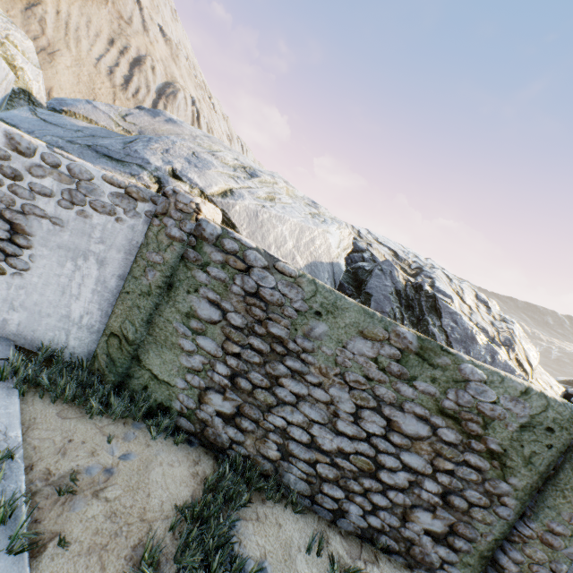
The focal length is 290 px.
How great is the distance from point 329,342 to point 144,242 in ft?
9.92

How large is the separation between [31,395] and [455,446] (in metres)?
5.58

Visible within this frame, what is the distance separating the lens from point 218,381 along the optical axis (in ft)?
13.7

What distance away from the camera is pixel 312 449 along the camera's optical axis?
159 inches

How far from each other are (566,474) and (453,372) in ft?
5.71

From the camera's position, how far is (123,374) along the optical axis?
14.1ft

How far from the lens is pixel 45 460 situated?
307 cm

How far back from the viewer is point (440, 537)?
388 centimetres

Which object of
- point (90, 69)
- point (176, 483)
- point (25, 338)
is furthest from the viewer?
point (90, 69)

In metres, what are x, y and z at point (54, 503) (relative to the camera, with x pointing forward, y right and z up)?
(2.75, -2.23, -2.08)

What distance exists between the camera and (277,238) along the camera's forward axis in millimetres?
6449

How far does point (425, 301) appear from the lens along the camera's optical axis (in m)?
6.89

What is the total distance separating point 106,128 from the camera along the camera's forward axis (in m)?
8.41

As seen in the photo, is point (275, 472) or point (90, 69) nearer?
point (275, 472)

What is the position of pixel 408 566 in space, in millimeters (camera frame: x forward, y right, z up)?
(3971, 1694, -3878)

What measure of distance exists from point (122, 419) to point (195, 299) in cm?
196

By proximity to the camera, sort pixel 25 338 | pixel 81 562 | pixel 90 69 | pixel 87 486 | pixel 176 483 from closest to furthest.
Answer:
pixel 81 562
pixel 87 486
pixel 176 483
pixel 25 338
pixel 90 69

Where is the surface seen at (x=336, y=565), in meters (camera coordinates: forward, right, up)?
(3.33, 0.58, -3.24)

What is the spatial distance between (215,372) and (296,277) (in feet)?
5.95

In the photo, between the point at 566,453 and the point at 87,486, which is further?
the point at 566,453

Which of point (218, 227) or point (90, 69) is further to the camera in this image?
point (90, 69)

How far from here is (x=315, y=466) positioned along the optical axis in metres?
4.05

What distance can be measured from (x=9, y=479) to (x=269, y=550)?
2769 millimetres
